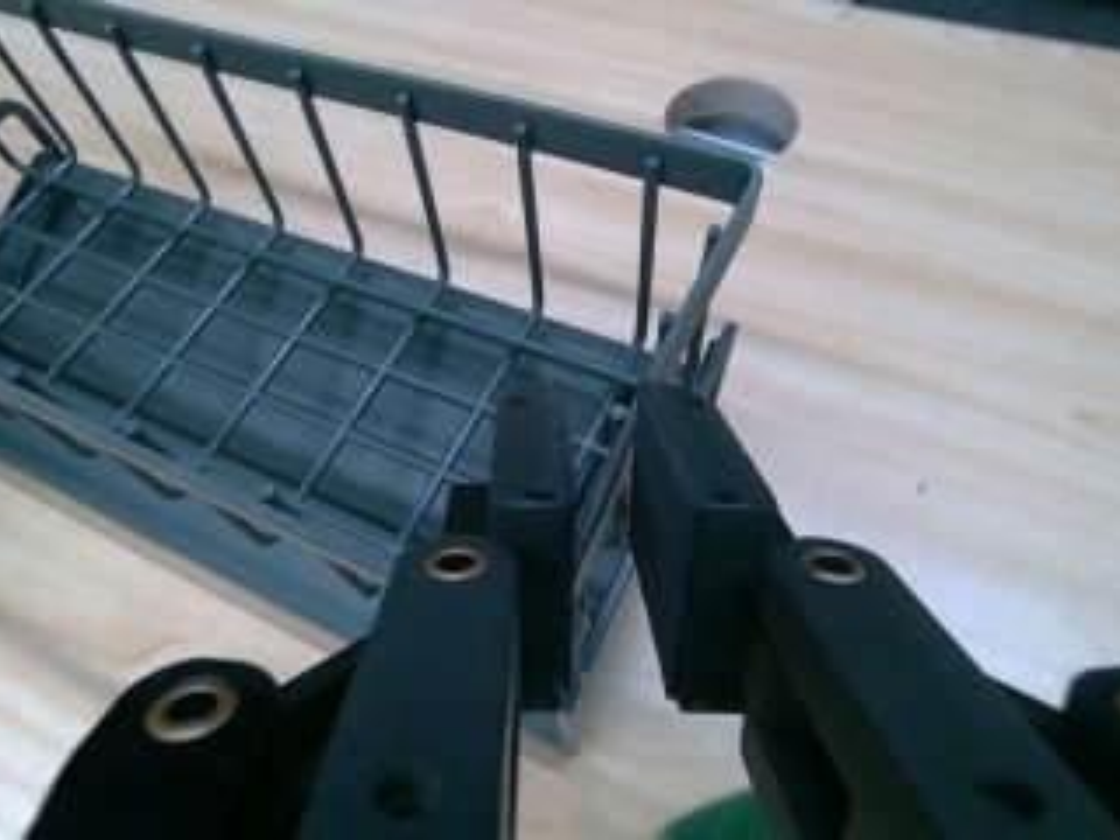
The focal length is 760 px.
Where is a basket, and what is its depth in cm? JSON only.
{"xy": [113, 278], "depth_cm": 23.8}
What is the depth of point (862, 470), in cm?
21.1
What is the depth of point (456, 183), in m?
0.282
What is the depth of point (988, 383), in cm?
22.1
